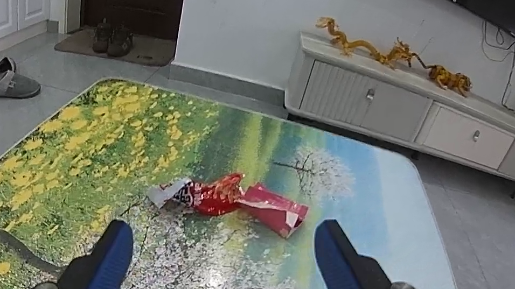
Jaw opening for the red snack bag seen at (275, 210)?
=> about 3.5 cm
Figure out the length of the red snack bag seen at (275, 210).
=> about 6.6 cm
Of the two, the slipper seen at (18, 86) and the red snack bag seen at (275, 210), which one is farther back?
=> the slipper
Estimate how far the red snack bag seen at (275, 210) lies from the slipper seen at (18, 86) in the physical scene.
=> about 142.7 cm
